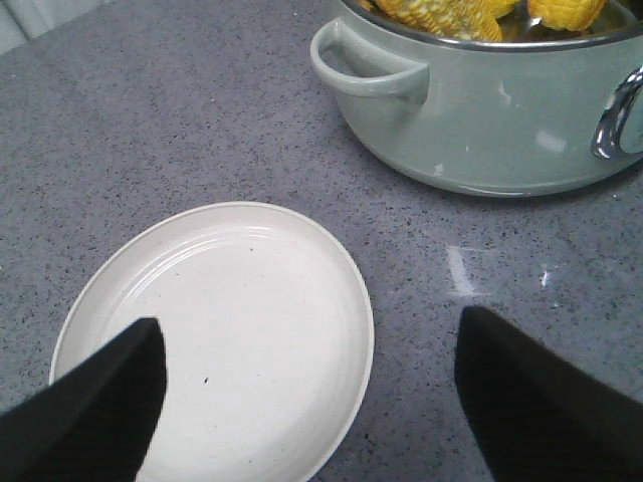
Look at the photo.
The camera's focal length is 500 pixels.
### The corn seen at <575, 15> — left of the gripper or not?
no

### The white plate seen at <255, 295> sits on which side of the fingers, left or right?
left

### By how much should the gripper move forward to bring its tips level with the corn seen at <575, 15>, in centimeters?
25.5cm

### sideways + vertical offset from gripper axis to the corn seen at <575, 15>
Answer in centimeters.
17.9cm to the right and 7.5cm up

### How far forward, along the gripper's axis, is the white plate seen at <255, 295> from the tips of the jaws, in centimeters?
18.7cm

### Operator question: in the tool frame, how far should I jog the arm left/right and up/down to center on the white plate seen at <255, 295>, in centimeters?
3.3cm to the left and 9.6cm down

